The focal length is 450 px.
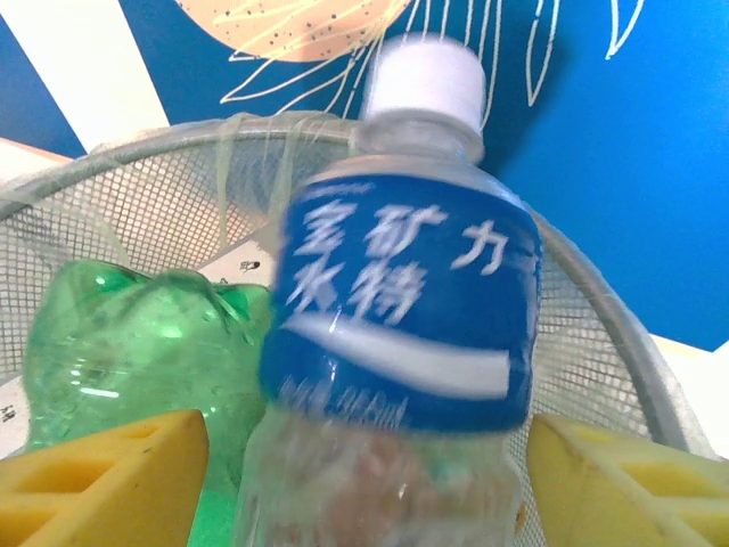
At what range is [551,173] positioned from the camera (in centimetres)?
24.5

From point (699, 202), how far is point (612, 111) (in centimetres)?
6.8

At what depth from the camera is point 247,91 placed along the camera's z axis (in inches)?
11.33

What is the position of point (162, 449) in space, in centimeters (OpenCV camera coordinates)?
(-3.4, 3.0, 7.5)

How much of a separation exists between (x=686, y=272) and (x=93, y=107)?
0.444 m

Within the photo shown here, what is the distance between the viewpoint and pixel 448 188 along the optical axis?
0.090 meters

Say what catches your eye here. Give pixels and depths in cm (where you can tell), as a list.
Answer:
- binned green bottle (136, 354)
- blue-labelled bottle (399, 296): 8.4 cm

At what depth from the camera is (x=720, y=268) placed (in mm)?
246

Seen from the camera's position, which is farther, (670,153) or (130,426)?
(670,153)

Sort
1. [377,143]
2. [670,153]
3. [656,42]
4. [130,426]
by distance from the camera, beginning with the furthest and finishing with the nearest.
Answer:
[670,153], [656,42], [377,143], [130,426]

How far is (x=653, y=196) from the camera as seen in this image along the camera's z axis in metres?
0.231

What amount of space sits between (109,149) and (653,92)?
0.240m

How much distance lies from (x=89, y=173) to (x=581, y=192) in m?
0.243

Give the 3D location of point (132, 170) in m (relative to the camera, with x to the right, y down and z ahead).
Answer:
(-0.099, -0.044, 0.191)

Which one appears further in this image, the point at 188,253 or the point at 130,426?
the point at 188,253

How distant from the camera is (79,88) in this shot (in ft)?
1.158

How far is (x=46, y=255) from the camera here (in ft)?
0.598

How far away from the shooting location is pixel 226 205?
20.5 cm
